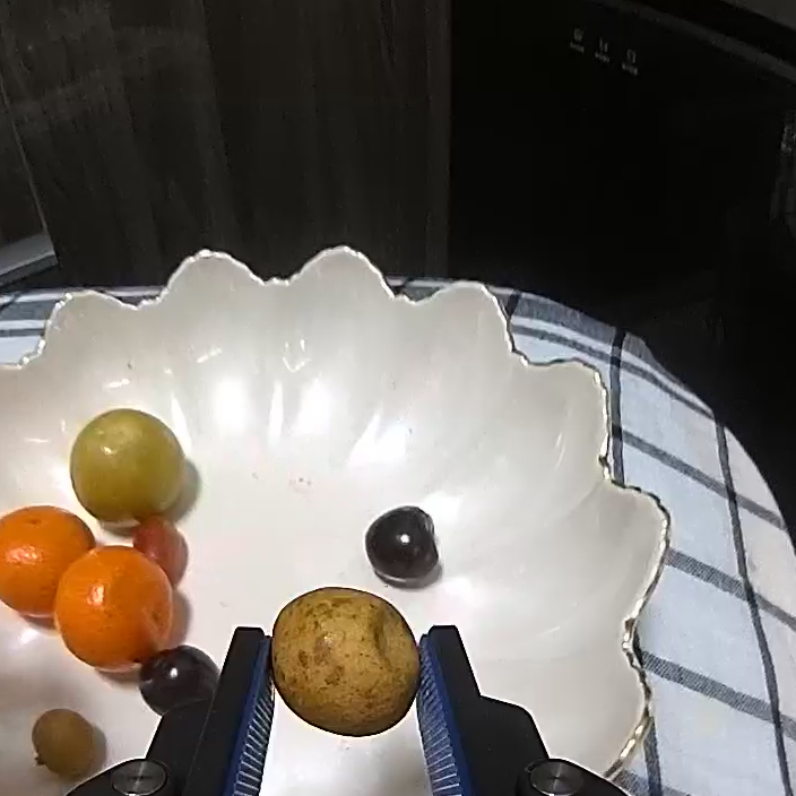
> Let's figure out how wide the green-yellow round fruit at [343, 648] is. Answer in centimeters.
2.4 cm
> Which one's further back, the white scalloped bowl or the green-yellow round fruit at [343, 648]?
The white scalloped bowl
> Judging from the image, how far is the white scalloped bowl at [318, 398] from the green-yellow round fruit at [343, 648]? Answer in centimeters.
20.2 cm
